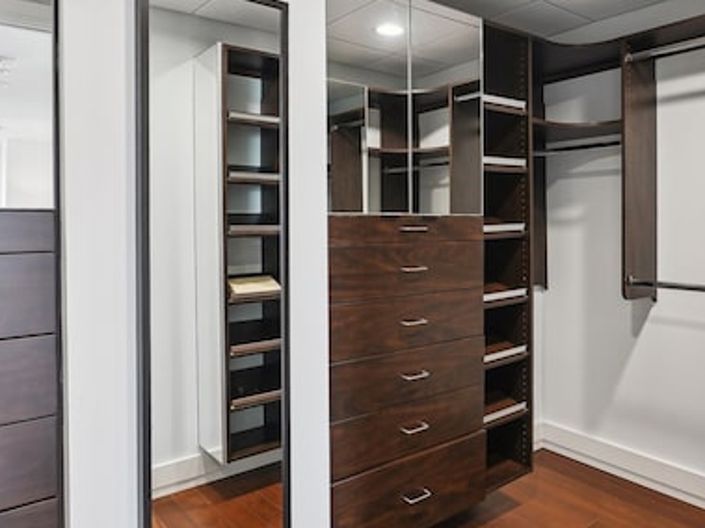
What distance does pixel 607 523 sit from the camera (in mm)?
2592

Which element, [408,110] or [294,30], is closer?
[294,30]

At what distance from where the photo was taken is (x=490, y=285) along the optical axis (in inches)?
108

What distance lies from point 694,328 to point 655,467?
2.62 feet

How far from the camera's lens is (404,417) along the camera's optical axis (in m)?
2.14

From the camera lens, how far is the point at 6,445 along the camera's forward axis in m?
1.38

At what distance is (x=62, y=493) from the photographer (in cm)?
145

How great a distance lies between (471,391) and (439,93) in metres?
1.28

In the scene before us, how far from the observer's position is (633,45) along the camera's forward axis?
2.60m

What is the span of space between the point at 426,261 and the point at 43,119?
4.54 feet

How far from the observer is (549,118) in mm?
3333

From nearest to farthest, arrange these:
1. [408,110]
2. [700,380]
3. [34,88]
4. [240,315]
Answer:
[34,88] → [240,315] → [408,110] → [700,380]

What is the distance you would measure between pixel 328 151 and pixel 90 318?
0.88 metres

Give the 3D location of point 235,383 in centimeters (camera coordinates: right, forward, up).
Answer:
(-35, 168, -36)

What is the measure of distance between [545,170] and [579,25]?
2.94 ft

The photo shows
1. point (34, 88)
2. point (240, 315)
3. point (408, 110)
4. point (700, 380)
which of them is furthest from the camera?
point (700, 380)

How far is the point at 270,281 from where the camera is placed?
1.69m

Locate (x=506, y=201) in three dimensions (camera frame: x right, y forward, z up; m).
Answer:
(0.79, 2.71, 0.32)

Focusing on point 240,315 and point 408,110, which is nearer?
point 240,315

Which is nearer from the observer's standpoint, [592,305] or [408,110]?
[408,110]

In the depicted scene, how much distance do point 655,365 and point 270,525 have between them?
7.33 ft

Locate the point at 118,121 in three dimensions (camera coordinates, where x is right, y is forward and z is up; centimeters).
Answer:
(-62, 144, 38)

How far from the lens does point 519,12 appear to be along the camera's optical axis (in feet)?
9.64
